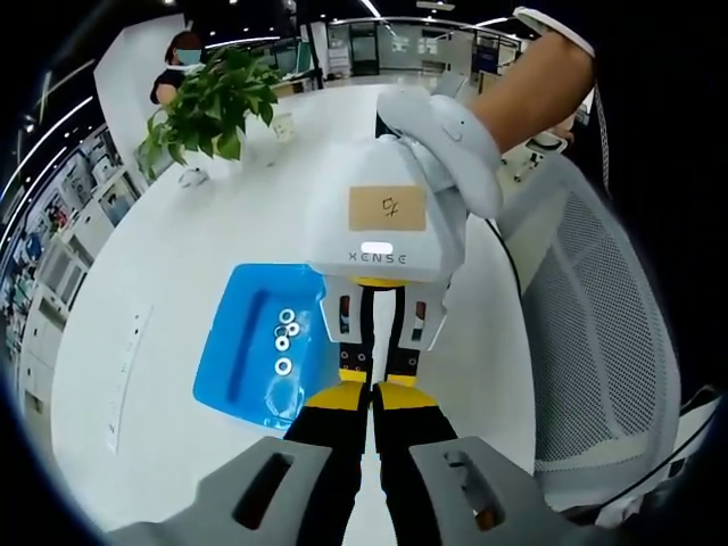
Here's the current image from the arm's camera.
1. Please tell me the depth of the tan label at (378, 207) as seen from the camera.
0.078 meters
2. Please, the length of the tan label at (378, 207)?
0.025 meters
